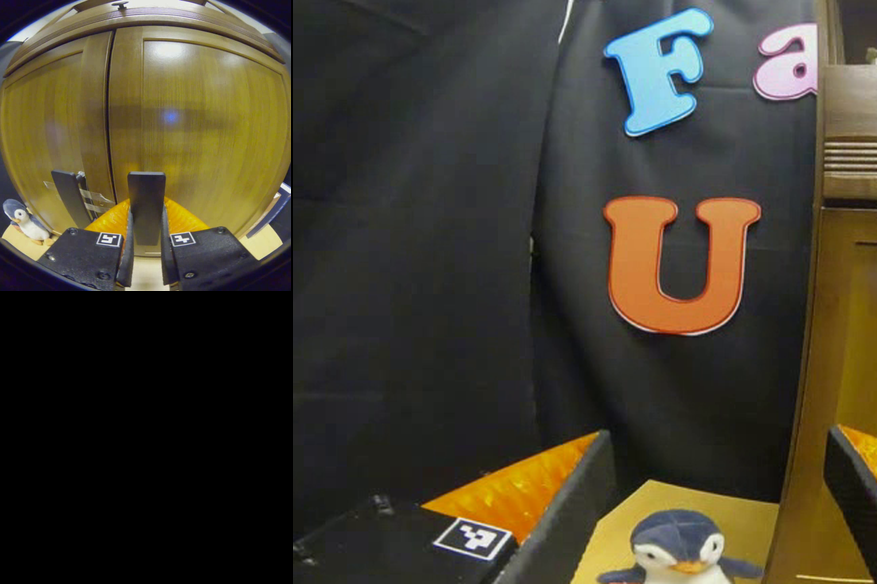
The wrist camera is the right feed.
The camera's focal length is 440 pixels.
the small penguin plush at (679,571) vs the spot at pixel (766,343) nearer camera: small penguin plush at (679,571)
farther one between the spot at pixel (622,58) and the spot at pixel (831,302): spot at pixel (622,58)
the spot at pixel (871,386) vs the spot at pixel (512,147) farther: spot at pixel (512,147)
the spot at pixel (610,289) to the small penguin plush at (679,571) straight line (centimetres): 57.8
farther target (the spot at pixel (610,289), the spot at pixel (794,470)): spot at pixel (610,289)
